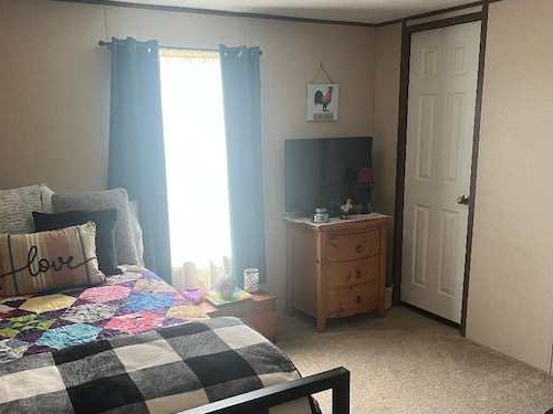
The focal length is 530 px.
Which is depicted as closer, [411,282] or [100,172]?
[100,172]

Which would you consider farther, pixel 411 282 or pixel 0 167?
pixel 411 282

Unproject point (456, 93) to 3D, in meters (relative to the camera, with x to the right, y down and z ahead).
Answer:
(1.23, -0.78, 3.69)

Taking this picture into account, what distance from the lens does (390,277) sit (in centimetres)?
437

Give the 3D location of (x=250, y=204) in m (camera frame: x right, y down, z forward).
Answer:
(-0.18, -0.02, 3.72)

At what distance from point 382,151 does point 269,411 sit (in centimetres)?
309

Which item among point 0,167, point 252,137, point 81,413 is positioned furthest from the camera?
point 252,137

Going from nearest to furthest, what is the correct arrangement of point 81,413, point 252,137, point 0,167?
point 81,413 → point 0,167 → point 252,137

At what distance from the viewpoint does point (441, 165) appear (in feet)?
12.6

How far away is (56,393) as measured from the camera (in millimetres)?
1472

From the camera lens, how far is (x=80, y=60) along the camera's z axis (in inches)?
124

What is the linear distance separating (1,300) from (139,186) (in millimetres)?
1174

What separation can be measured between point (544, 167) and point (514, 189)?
9.1 inches

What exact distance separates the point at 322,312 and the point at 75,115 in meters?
2.10

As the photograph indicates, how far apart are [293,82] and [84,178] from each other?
5.46 ft

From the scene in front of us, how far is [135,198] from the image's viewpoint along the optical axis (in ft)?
10.9

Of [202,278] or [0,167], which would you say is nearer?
[0,167]

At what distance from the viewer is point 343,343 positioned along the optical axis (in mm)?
3595

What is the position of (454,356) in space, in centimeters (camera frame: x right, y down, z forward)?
(113, 95, 340)

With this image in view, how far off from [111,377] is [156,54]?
2.25m

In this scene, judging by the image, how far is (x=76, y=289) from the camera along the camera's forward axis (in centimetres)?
252

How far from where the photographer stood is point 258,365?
1.68 meters

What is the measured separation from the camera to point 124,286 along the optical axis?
2.56m
